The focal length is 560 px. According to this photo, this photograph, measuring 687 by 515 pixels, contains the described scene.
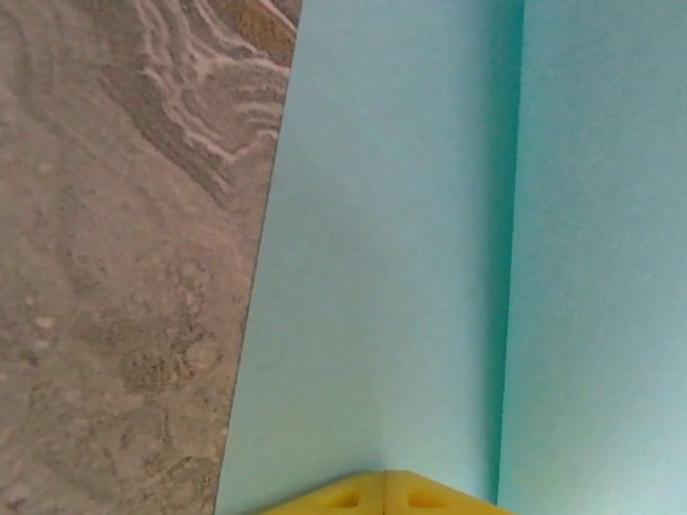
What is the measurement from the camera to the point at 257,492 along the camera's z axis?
0.258ft

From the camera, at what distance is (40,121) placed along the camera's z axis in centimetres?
5.6

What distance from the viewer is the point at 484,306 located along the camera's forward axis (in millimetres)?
97

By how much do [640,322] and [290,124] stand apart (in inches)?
2.42

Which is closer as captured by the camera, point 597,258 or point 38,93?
point 38,93

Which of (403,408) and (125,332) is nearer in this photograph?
(125,332)

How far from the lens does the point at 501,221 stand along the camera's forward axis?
0.095 m

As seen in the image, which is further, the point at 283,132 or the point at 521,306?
the point at 521,306

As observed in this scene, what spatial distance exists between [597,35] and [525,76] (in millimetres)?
12

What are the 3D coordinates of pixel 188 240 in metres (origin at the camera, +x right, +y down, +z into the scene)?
(-0.018, -0.002, 0.067)

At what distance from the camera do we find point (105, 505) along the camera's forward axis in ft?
0.220

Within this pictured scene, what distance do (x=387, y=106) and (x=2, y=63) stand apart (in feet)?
0.146

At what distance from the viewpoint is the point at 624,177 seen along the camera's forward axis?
0.269 feet

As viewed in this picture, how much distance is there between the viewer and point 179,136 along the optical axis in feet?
0.209

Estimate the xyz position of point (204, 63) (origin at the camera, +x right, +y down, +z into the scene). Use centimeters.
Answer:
(-1.5, -2.1, 6.4)

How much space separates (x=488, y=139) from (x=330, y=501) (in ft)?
0.196

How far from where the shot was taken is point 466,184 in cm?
8.9

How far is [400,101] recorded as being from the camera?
0.079 metres

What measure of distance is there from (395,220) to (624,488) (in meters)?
0.064

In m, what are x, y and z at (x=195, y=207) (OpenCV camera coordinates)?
(-0.017, -0.006, 0.066)

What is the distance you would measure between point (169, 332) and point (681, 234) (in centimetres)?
7.3
